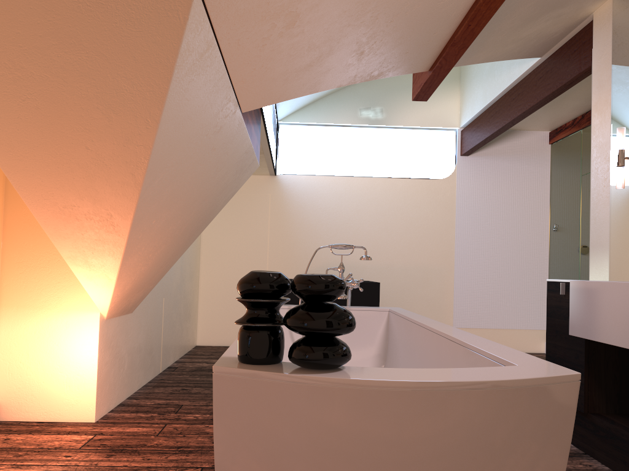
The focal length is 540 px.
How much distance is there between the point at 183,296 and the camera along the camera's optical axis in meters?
5.17

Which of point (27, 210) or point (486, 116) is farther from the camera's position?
point (486, 116)

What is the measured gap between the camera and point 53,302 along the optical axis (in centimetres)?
297

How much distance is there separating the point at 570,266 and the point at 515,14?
3.47m

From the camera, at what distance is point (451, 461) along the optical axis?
110cm

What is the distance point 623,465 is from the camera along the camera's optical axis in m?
2.38

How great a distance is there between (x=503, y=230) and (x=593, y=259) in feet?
9.46

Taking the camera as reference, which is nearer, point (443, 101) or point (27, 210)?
point (27, 210)

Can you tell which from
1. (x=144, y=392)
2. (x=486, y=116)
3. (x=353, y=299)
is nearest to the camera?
(x=144, y=392)

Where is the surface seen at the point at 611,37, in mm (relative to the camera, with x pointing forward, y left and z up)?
(3209, -1751, 1296)

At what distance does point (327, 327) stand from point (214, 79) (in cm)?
113

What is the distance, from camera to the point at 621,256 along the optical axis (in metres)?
2.98

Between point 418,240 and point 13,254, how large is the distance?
4190 mm

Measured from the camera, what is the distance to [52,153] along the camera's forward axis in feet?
6.11

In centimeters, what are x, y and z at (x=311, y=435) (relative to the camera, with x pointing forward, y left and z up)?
(110, 1, -36)

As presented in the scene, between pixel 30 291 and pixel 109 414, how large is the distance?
2.73ft

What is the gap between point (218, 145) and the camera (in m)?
2.47

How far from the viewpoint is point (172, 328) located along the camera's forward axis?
4.76m

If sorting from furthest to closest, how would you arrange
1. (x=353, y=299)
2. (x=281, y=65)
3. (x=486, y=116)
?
(x=486, y=116) → (x=353, y=299) → (x=281, y=65)

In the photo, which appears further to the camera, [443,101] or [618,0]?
[443,101]

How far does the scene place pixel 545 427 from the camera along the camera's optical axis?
117 cm

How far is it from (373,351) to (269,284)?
2.00m

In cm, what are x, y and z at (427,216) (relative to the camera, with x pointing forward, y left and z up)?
(610, -127, 45)
